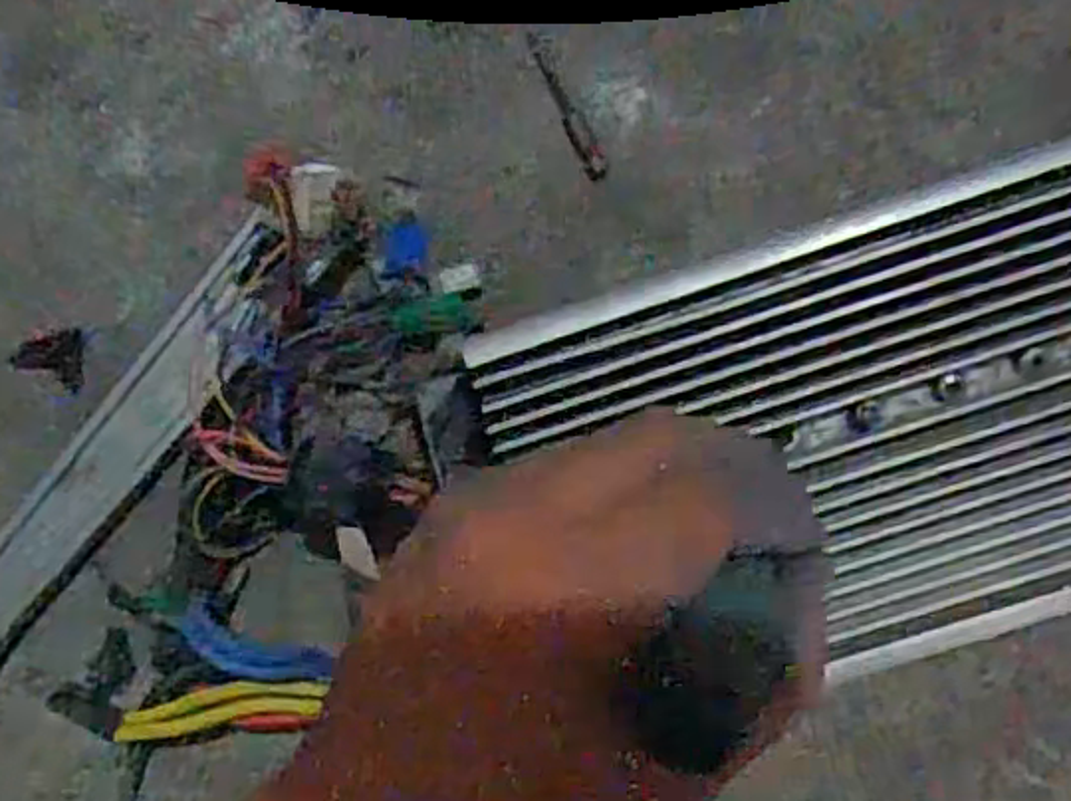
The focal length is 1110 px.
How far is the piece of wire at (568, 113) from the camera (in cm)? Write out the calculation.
Endpoints: (529, 31), (603, 178)
Physical size ≈ 6.2 cm
Size in the image = √((603 - 529)² + (178 - 31)²) = 165 px
Distance from the camera = focal length × physical size / size in the image = 1110 × 6.2 / 165 = 41.7 cm
